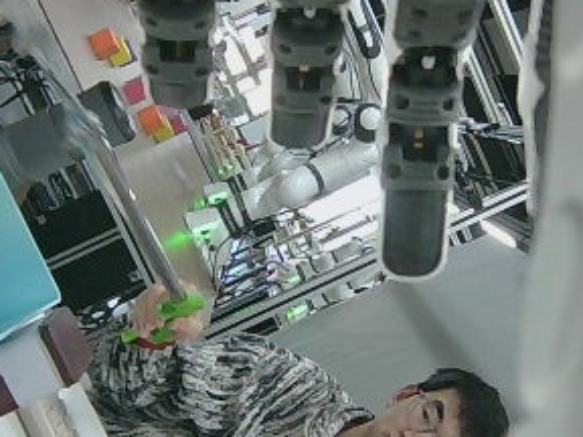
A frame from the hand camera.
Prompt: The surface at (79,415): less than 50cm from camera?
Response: No

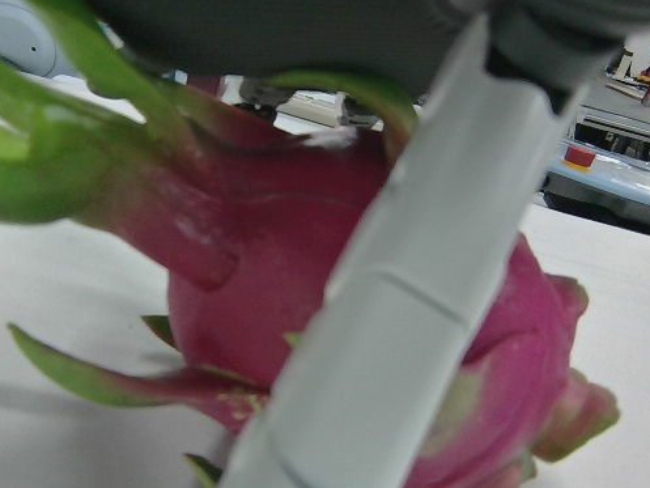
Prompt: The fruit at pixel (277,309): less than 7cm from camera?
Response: No

